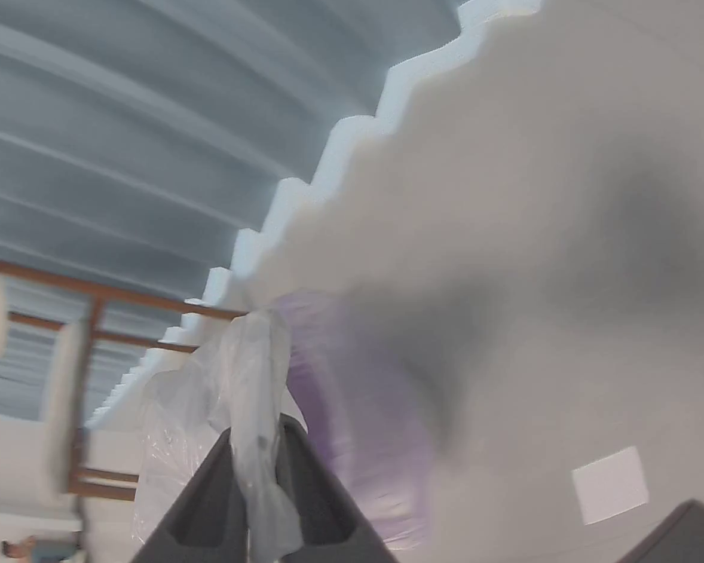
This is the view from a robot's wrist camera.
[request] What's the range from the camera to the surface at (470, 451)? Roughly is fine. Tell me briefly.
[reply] Approximately 363 mm.
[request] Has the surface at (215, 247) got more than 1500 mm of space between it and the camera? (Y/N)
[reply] N
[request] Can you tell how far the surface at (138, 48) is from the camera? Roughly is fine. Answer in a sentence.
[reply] I'd say 339 mm.
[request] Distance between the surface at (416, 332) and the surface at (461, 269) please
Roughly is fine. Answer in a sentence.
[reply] My estimate is 109 mm.
